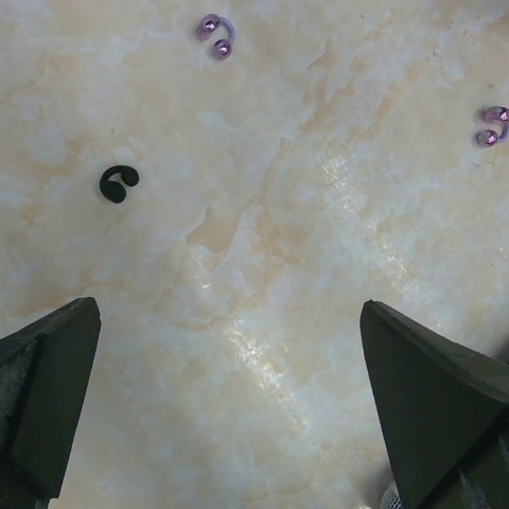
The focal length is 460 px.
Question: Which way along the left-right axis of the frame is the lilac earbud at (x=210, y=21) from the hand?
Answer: left

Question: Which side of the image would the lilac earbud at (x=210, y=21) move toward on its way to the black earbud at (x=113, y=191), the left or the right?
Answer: left

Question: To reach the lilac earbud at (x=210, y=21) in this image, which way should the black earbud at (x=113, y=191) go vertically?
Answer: up

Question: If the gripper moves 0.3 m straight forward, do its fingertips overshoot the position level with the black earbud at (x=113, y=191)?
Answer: yes

